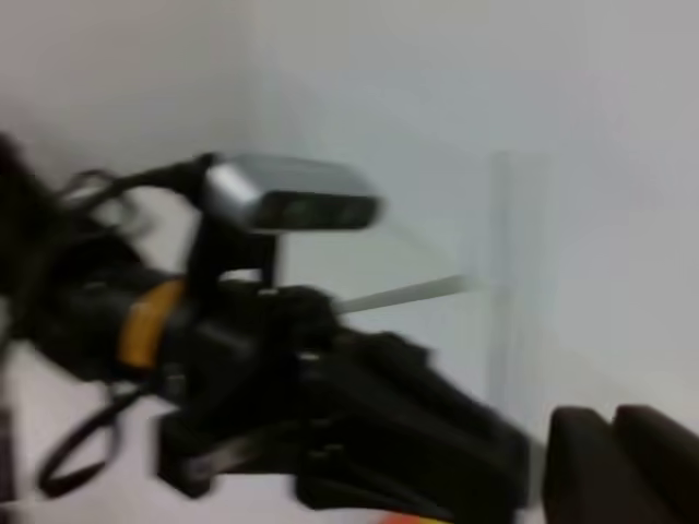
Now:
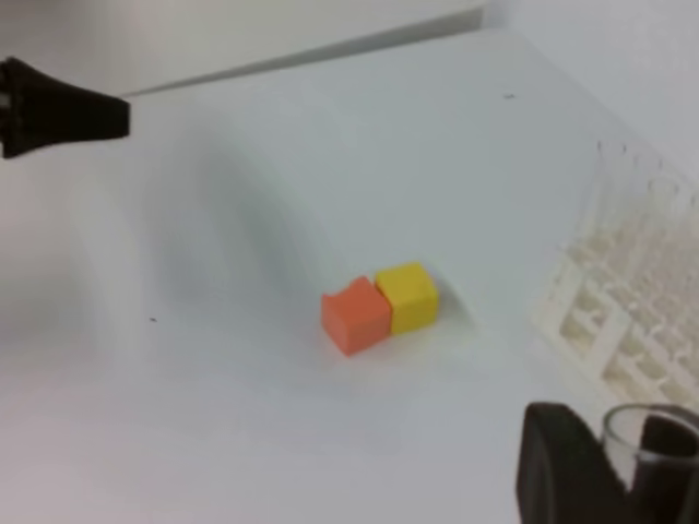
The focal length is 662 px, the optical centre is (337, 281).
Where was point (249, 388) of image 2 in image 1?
out of view
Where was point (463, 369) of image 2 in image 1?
out of view
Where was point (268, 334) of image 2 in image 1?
out of view
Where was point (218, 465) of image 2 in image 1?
out of view
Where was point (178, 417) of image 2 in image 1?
out of view
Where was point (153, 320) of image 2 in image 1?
out of view
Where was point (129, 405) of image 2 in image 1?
out of view
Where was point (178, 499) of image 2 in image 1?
out of view
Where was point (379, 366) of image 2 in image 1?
out of view
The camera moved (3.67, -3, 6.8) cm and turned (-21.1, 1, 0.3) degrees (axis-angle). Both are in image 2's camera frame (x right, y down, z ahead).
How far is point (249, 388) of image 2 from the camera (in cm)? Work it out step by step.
Match in image 1: out of view, so can't triangulate
Depth by eye ≈ 43.3 cm
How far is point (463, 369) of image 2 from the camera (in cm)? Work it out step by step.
Match in image 1: out of view, so can't triangulate
Depth by eye ≈ 44.8 cm
